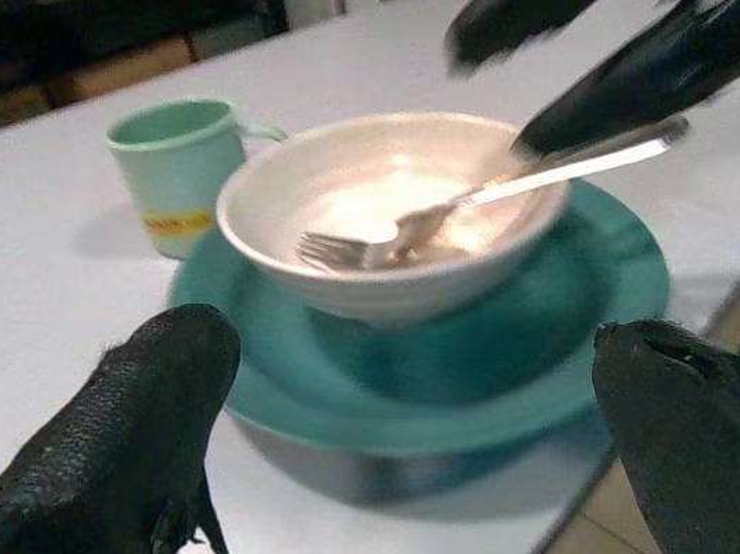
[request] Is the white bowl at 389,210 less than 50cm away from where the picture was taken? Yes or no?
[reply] yes
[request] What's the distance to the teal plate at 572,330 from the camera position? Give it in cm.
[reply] 24.7cm
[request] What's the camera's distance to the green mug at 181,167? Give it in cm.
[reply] 31.9cm
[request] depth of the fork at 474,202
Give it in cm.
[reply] 23.5cm
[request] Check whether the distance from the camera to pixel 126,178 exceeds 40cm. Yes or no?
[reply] no
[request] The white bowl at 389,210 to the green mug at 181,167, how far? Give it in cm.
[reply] 12.0cm
